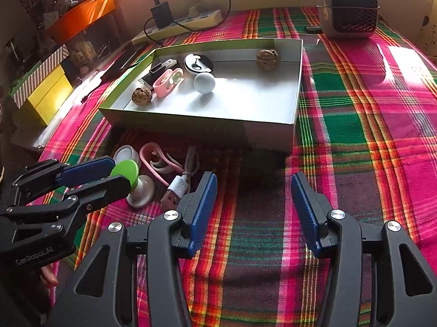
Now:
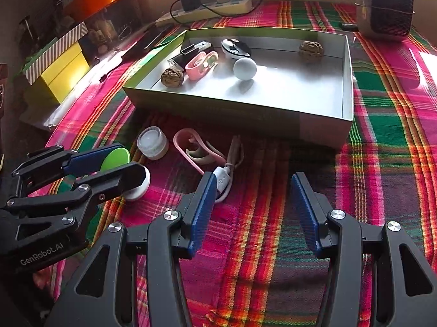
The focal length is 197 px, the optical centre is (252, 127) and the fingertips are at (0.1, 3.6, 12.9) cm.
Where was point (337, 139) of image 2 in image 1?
[286, 143]
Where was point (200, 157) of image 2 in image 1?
[161, 167]
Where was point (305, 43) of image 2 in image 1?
[261, 52]
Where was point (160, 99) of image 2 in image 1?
[131, 117]
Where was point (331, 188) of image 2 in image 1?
[281, 190]
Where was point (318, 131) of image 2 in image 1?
[267, 137]
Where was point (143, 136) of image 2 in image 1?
[118, 153]
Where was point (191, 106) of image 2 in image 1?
[157, 122]
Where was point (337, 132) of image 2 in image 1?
[285, 137]
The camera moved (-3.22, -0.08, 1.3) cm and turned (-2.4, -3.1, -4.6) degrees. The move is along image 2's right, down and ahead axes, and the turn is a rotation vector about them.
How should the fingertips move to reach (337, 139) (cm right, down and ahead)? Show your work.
Match in image 1: (286, 143)
Lens distortion: too large to triangulate
Depth by eye ≈ 14.0 cm
Right of the camera ≈ 6.5 cm
Down from the camera ≈ 0.9 cm
From the fingertips = (right, down, depth) - fingertips = (6.5, 0.9, 14.0) - (0.1, 3.6, 12.9) = (6.4, -2.7, 1.1) cm
If I closed now, would that point be between the fingertips? no
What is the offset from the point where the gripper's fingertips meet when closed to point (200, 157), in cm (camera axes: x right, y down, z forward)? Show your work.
Match in image 1: (161, 167)
Lens distortion: too large to triangulate
Depth by eye ≈ 15.3 cm
Right of the camera ≈ -4.2 cm
Down from the camera ≈ 2.4 cm
From the fingertips = (right, down, depth) - fingertips = (-4.2, 2.4, 15.3) - (0.1, 3.6, 12.9) = (-4.3, -1.2, 2.4) cm
If I closed now, would that point be between the fingertips? no
